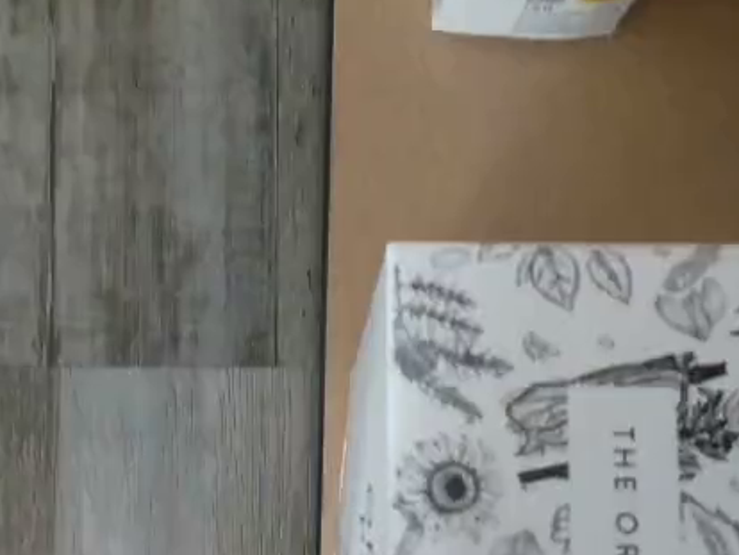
> Estimate the camera's range to point (204, 165).
Approx. 0.418 m
> Estimate the camera's range to point (561, 107).
Approx. 0.352 m
> Estimate the camera's range to point (224, 409).
Approx. 0.400 m
> Estimate the camera's range to point (554, 70).
Approx. 0.355 m
